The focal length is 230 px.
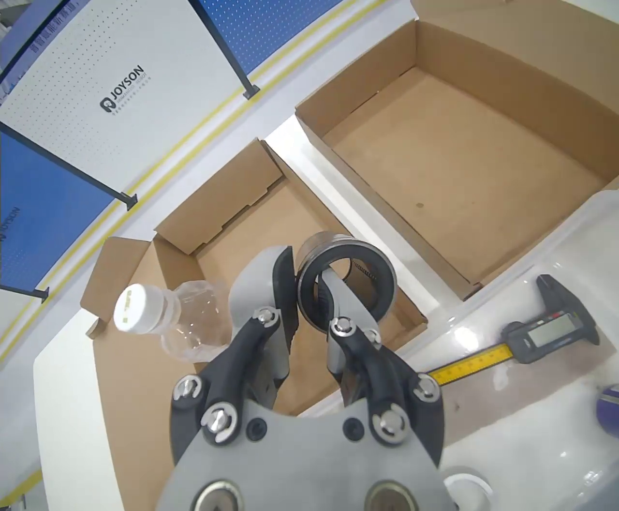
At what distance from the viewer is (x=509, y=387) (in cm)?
19.5

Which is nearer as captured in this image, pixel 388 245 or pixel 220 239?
pixel 388 245

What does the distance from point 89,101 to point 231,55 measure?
3.558 ft

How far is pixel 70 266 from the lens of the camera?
216.8 cm

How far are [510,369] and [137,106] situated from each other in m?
2.453

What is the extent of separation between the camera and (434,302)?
0.241 meters

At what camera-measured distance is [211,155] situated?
185.1 cm

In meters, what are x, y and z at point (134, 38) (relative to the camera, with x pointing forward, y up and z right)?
(1.379, 1.499, -1.124)

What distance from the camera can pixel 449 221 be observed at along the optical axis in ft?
0.851

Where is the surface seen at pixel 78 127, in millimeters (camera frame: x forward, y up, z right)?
(1557, 1010, -1655)

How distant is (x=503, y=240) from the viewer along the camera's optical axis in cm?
23.4

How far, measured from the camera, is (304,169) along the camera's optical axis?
0.361m

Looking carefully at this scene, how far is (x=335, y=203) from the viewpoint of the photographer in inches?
12.69

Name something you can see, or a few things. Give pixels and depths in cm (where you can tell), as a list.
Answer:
- clear plastic bottle (178,321)
- digital caliper (547,336): 18.4 cm
- bearing (385,282): 13.2 cm

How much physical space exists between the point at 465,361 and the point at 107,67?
2.380 metres

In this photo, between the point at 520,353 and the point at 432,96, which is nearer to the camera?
the point at 520,353

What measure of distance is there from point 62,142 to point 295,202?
90.86 inches

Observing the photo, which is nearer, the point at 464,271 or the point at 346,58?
the point at 464,271
